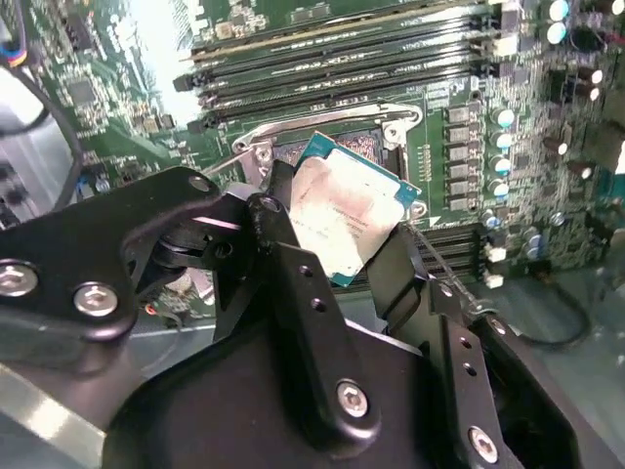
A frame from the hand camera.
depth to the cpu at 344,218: 149 millimeters
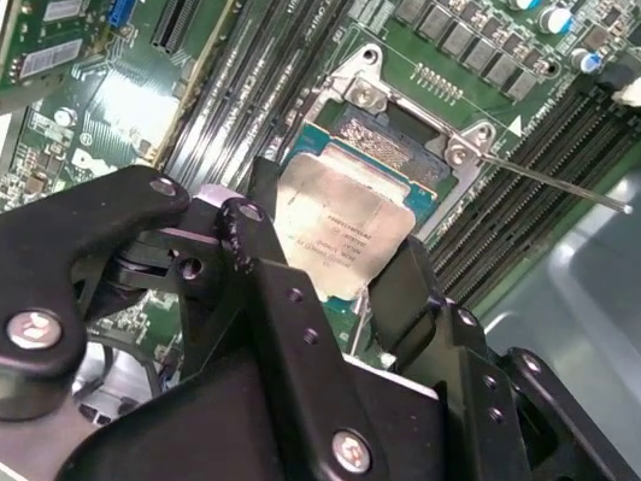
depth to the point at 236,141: 196 millimeters
